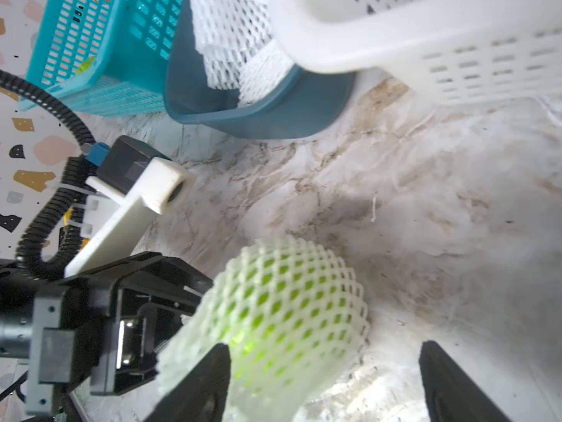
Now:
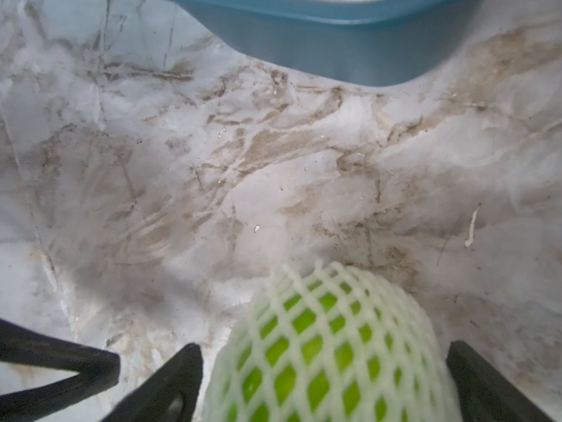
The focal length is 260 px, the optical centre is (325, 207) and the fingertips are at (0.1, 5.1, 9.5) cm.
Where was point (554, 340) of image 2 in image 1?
[436, 276]
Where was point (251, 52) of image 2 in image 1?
[247, 136]
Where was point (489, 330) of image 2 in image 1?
[393, 278]
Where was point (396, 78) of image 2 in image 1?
[313, 128]
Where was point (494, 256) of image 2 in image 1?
[389, 224]
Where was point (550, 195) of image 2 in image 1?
[416, 175]
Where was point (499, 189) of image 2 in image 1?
[386, 179]
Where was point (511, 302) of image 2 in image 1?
[404, 254]
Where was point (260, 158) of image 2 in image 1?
[255, 196]
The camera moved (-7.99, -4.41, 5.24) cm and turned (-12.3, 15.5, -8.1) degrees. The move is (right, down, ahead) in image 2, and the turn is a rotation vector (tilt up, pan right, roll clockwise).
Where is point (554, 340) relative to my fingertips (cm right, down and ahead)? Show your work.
Match in image 1: (436, 276)
Lens distortion: small
With the camera's turn undone = (436, 276) rotated by (12.3, -15.5, 8.1) degrees = (352, 225)
Parallax in x = 352 − 554 = -202 px
Pixels from centre = 352 − 325 = 27 px
Depth = (focal length × move right − pixels from centre × move ahead) / parallax = (260 × (-7.99) − 27 × 5.24) / (-202) = (-2077.4 − 141.48) / (-202) = -2218.88 / (-202) = 11.0 cm
Right of the camera ≈ 9.7 cm
Down from the camera ≈ 5.2 cm
Offset = (right, down, depth) − fingertips = (9.7, 5.2, 11.0) − (0.1, 5.1, 9.5) = (9.6, 0.1, 1.5) cm
If I closed now, would that point be between the fingertips? no
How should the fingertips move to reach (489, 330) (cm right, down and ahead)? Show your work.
Match in image 1: (393, 278)
Lens distortion: small
With the camera's turn undone = (393, 278) rotated by (12.3, -15.5, 8.1) degrees = (314, 223)
Parallax in x = 314 − 489 = -175 px
Pixels from centre = 314 − 325 = -11 px
Depth = (focal length × move right − pixels from centre × move ahead) / parallax = (260 × (-7.99) − (-11) × 5.24) / (-175) = (-2077.4 − (-57.64)) / (-175) = -2019.76 / (-175) = 11.5 cm
Right of the camera ≈ 7.2 cm
Down from the camera ≈ 5.0 cm
Offset = (right, down, depth) − fingertips = (7.2, 5.0, 11.5) − (0.1, 5.1, 9.5) = (7.1, -0.1, 2.0) cm
If I closed now, would that point be between the fingertips? no
